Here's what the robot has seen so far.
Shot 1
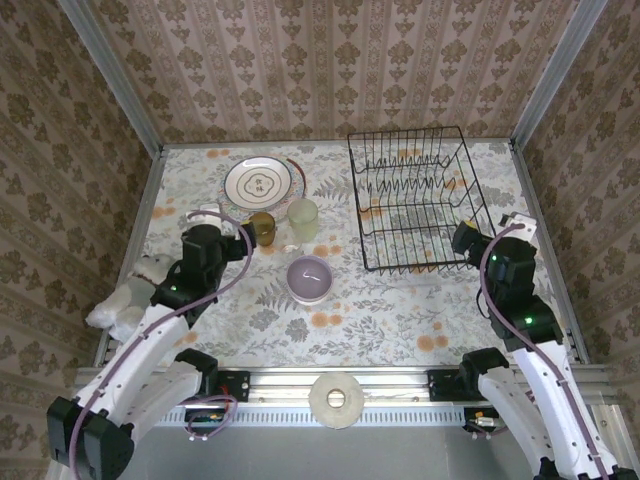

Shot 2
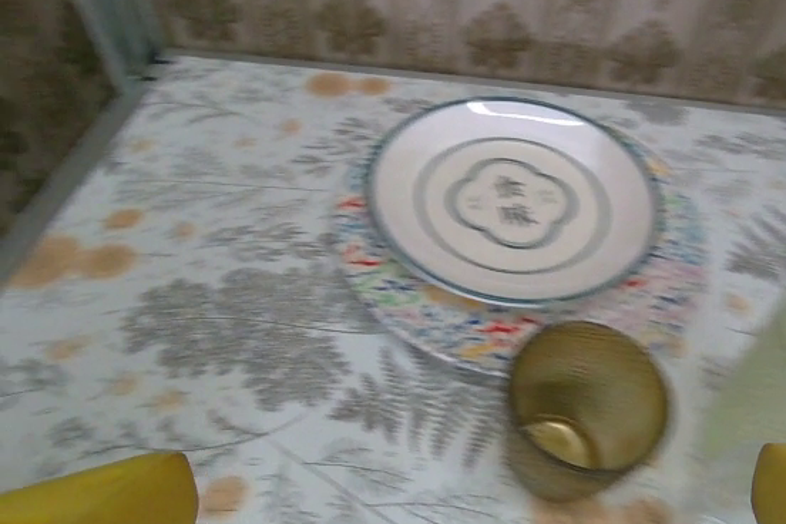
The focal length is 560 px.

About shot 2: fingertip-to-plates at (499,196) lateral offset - right: 2.5 cm
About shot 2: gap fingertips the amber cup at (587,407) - 22.2 cm
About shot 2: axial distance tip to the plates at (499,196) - 31.1 cm
